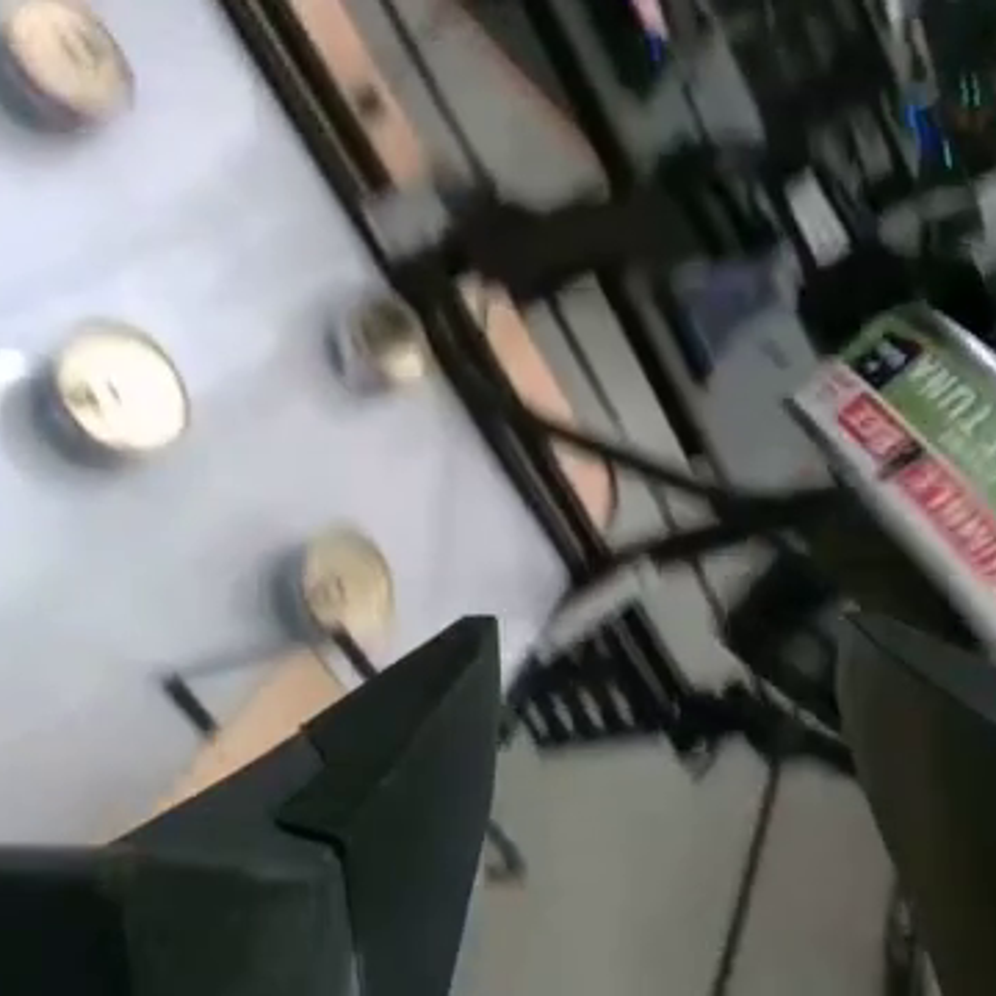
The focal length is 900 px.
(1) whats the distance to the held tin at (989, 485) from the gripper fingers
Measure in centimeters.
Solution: The held tin at (989, 485) is 12.8 centimeters away.
